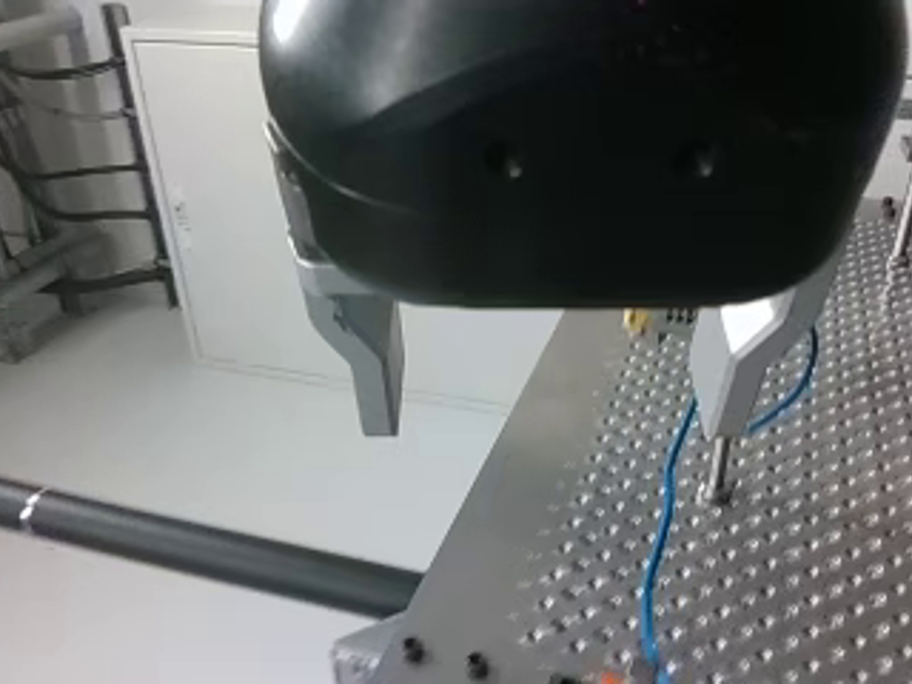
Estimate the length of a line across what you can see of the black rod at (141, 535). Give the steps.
Physical size ≈ 2.7 cm
Opposite edges: (136, 560), (147, 513)
Size in pixels = √((147 − 136)² + (560 − 513)²) = 48 px
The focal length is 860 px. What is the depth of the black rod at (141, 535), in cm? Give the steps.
Depth = focal length × physical size / size in pixels = 860 × 2.7 / 48 = 48.4 cm
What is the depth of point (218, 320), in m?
1.896
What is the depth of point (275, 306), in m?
1.825
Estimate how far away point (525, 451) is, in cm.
52.3
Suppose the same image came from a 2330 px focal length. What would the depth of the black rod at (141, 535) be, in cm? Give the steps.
Depth = focal length × physical size / size in pixels = 2330 × 2.7 / 48 = 131.1 cm
